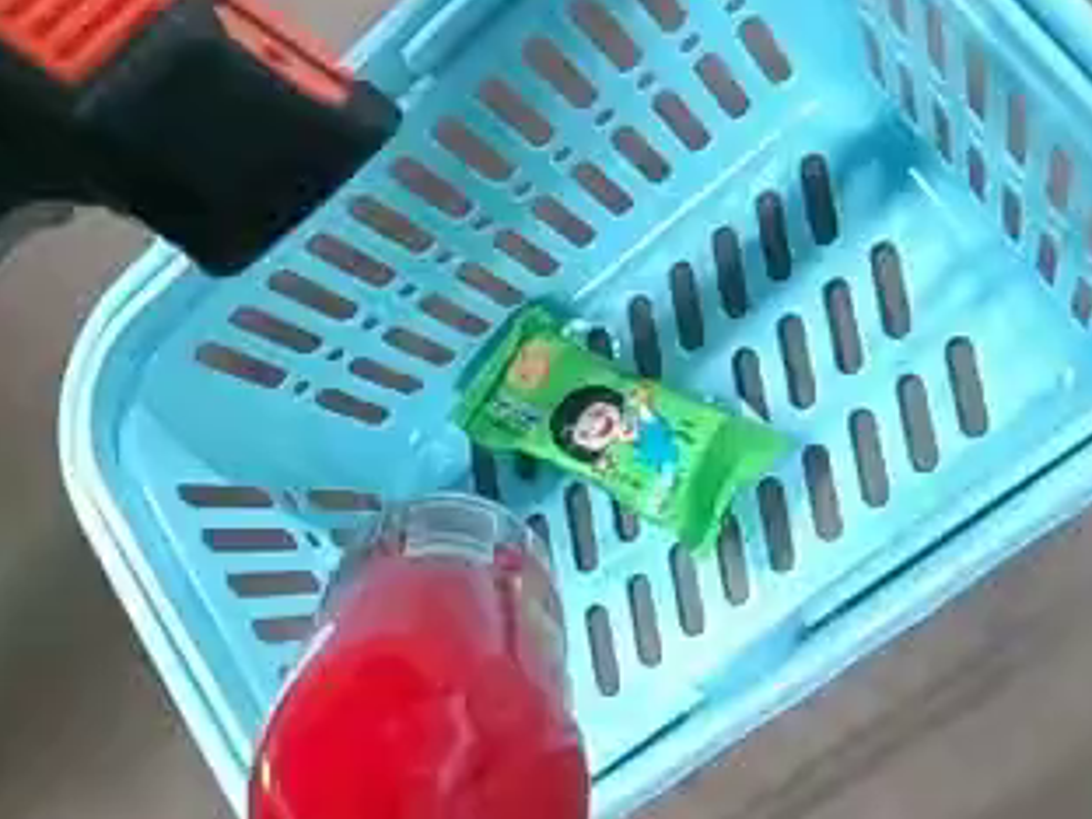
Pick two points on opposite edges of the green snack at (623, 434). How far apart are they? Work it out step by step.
Real size ~ 11.9 cm
Edge pixels: (481, 359), (738, 496)
Apparent size = sqrt((738 - 481)**2 + (496 - 359)**2) = 291 px
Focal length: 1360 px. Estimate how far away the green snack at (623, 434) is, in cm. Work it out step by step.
Distance from the camera = focal length * real size / apparent size = 1360 * 11.9 / 291 = 55.6 cm
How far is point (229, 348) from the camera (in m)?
0.483
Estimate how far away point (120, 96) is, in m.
0.190
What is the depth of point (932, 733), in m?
0.504
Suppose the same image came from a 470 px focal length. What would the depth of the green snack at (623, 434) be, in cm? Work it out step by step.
Distance from the camera = focal length * real size / apparent size = 470 * 11.9 / 291 = 19.2 cm
